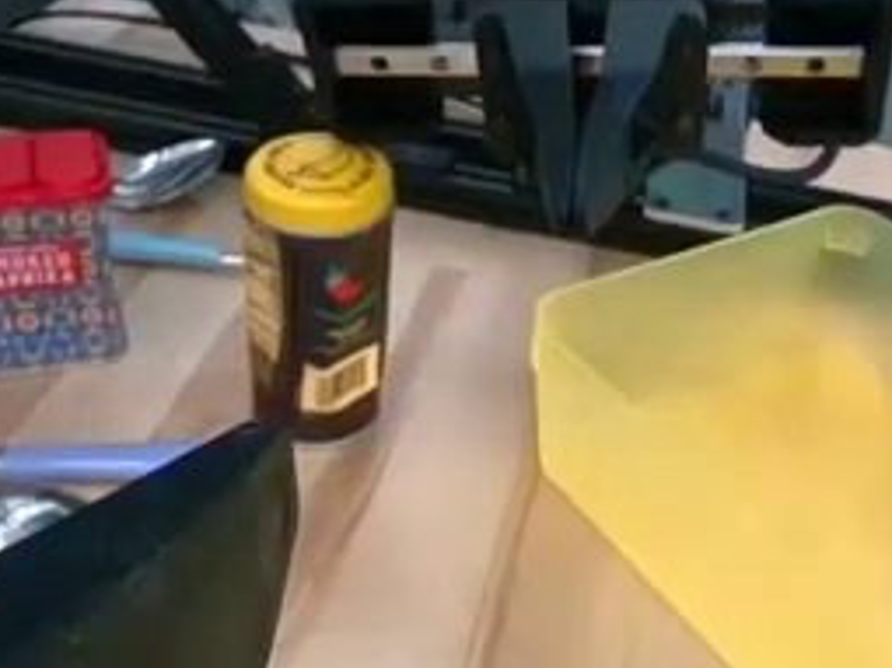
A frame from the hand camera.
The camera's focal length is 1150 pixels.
Query: What's the span of the yellow-lidded jar along its longest direction (inches)?
Result: 4.4 inches.
Query: Could you tell me the width of the yellow-lidded jar (inches)?
Result: 1.9 inches.
Query: The shallow yellow plastic tray vs the yellow-lidded jar, which is nearer the lens?
Result: The yellow-lidded jar.
